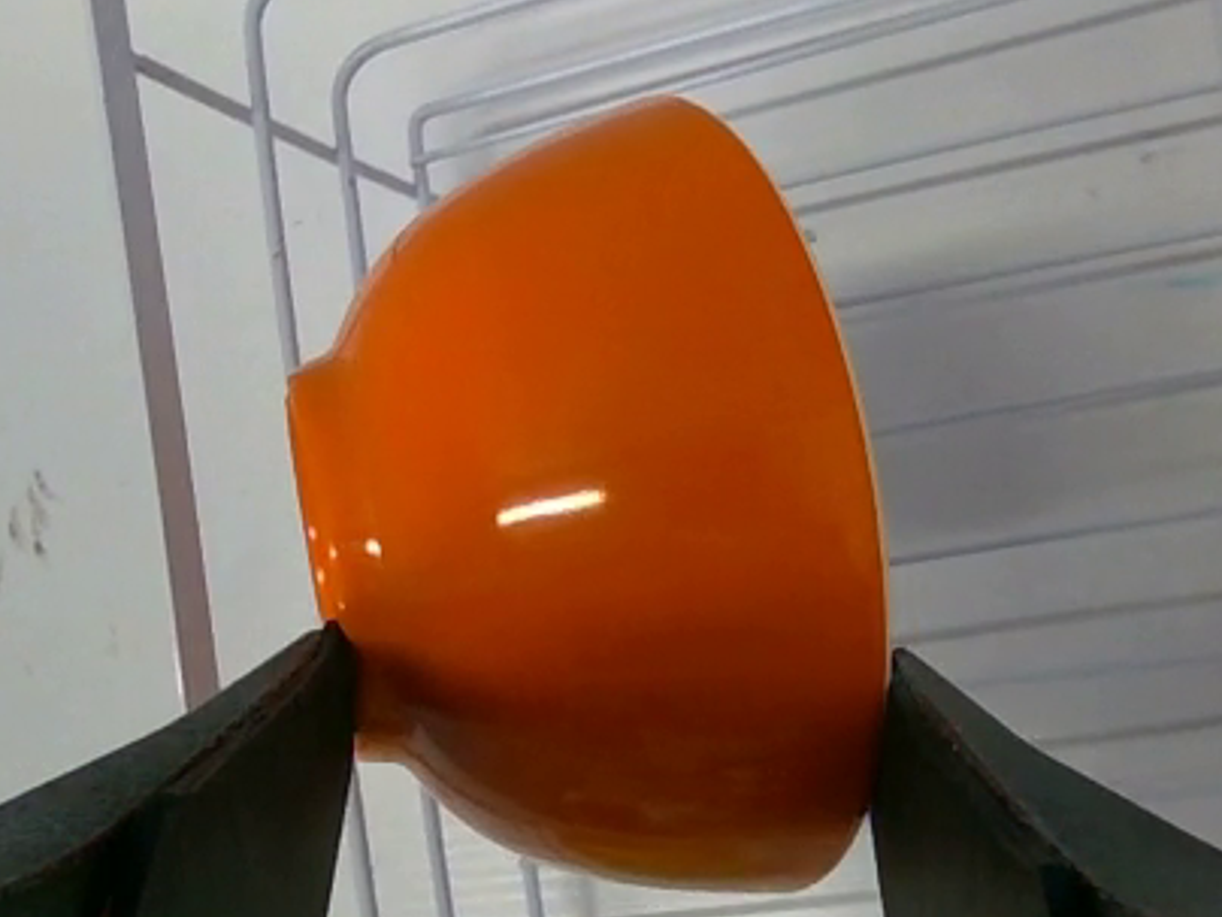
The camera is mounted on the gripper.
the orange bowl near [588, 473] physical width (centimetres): 6
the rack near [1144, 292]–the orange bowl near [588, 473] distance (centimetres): 20
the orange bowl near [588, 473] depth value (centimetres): 12
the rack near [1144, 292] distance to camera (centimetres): 28
